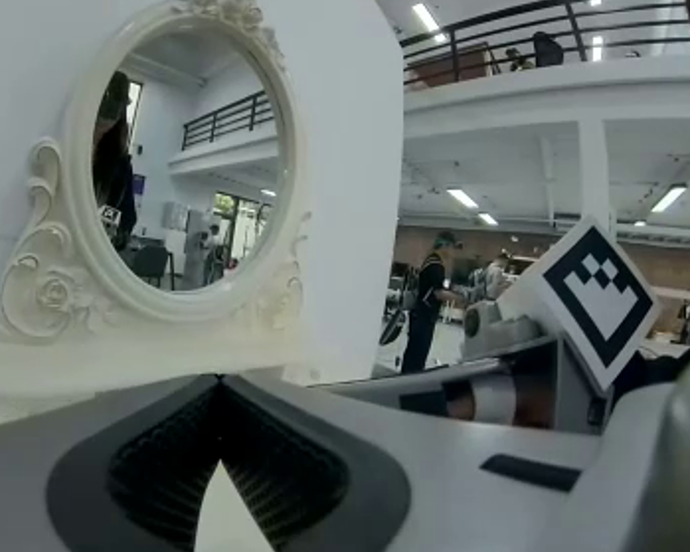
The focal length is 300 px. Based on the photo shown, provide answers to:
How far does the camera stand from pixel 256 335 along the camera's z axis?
2.218 ft

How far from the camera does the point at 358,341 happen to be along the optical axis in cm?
112.1

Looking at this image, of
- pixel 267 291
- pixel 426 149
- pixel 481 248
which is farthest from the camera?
pixel 481 248

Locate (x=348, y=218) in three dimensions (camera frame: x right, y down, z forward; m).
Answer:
(0.016, -0.174, 0.932)

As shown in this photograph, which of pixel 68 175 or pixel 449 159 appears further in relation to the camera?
pixel 449 159

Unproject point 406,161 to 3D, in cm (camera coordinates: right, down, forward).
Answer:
(101.8, -172.3, 461.8)

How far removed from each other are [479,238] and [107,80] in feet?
24.108

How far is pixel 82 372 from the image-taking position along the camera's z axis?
29.7cm

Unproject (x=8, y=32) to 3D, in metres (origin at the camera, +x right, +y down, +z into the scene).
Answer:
(-0.487, -0.384, 0.161)

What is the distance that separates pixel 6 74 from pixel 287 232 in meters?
0.648

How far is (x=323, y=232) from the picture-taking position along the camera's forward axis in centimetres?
81.7

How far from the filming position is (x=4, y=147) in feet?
0.719

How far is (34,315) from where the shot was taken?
0.921 ft

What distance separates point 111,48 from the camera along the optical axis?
0.278 m

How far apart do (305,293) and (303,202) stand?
24.1 centimetres

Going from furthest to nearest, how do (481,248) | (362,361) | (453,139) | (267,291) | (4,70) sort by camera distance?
(481,248), (453,139), (362,361), (267,291), (4,70)

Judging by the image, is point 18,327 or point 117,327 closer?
point 18,327

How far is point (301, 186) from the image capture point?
2.265 feet

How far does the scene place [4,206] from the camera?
0.242 metres

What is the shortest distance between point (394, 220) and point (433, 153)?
10.547ft

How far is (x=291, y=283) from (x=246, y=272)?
138 millimetres

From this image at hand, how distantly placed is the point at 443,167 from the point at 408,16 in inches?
114.99

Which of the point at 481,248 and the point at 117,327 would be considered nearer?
the point at 117,327
